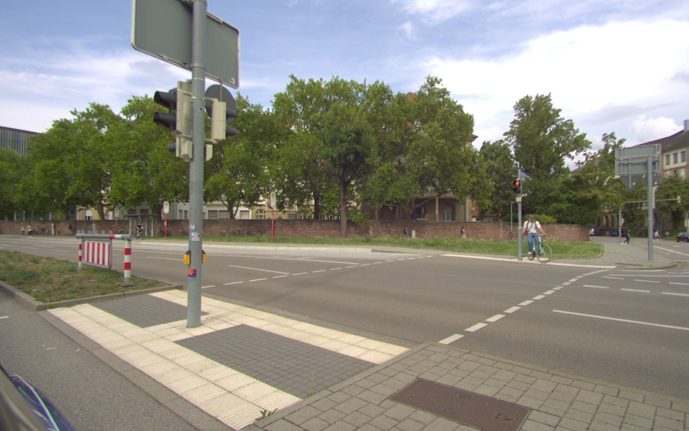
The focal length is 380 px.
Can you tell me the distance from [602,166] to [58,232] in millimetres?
82078

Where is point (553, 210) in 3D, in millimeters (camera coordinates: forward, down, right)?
(53709, -729, 29370)

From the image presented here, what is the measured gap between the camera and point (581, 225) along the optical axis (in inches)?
2074

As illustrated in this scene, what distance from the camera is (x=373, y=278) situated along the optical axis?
9979mm

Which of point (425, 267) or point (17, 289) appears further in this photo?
point (425, 267)

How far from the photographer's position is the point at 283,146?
4670cm

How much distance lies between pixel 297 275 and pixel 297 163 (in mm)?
34410

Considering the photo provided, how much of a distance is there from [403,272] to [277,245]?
1702 cm

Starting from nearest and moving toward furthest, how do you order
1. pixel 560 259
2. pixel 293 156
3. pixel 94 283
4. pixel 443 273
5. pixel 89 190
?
pixel 94 283
pixel 443 273
pixel 560 259
pixel 293 156
pixel 89 190

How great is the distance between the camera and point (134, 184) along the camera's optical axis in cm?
4476

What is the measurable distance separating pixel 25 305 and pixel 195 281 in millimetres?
3407

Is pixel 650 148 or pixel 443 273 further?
pixel 650 148

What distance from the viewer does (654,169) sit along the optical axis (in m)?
17.4

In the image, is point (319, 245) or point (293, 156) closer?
point (319, 245)

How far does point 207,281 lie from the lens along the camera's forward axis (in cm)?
970

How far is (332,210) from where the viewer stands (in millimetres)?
42994

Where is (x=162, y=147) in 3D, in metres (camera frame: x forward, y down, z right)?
(48.59, -8.28, -22.85)

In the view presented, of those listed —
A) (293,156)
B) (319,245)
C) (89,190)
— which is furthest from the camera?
(89,190)

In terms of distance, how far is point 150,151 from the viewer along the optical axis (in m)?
51.2

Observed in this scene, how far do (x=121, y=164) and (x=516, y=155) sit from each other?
190ft

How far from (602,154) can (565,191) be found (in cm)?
865

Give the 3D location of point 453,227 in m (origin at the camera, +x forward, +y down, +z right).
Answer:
(46.08, 1.45, 13.06)

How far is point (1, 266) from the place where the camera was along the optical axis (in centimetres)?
1275
